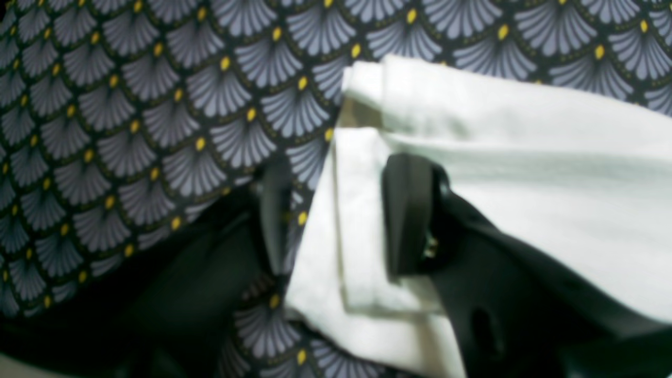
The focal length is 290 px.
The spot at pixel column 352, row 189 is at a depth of 11.7 cm.
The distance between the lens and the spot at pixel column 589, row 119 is 10.4 cm.
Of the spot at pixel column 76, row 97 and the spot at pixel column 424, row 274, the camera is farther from the spot at pixel column 76, row 97.
